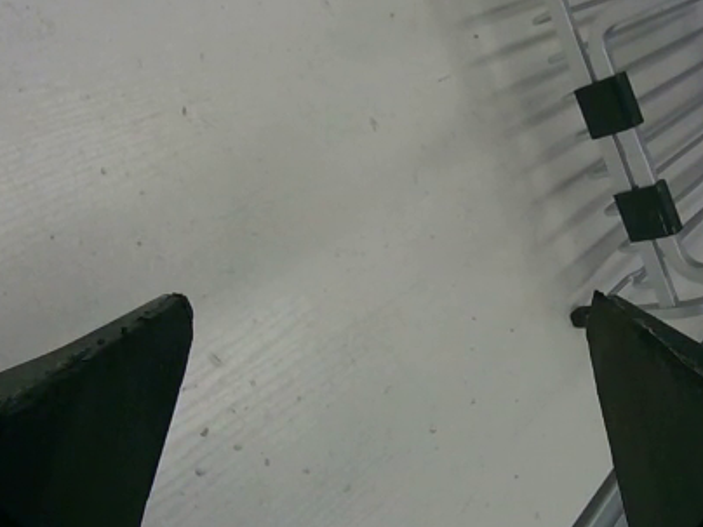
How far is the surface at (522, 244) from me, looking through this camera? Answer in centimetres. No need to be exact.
41 cm
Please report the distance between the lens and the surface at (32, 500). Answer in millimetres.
94 mm
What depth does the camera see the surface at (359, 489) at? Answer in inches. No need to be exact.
13 in
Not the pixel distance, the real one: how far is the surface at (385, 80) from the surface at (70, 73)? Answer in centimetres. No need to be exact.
16 cm
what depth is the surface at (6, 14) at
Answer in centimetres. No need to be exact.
26 cm
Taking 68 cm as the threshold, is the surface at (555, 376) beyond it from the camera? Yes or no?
No
